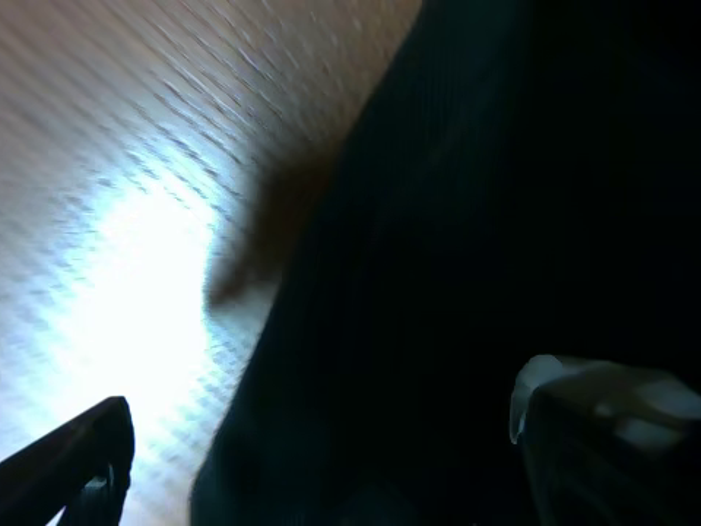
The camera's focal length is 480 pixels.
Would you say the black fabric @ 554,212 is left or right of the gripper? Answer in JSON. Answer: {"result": "right"}
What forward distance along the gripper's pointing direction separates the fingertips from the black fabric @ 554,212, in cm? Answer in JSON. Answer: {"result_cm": 3.0}
